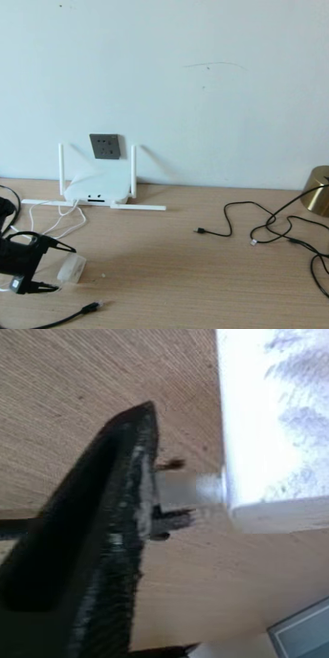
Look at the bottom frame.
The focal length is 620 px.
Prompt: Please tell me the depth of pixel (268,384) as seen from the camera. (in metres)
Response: 0.109 metres.

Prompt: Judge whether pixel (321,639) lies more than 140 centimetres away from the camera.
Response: No.

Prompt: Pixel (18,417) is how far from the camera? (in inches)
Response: 5.6 inches.

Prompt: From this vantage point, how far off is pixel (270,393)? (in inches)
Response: 4.3 inches.

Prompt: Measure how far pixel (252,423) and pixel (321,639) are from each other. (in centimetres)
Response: 87.2 centimetres.

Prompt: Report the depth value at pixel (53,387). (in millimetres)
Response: 138 millimetres.

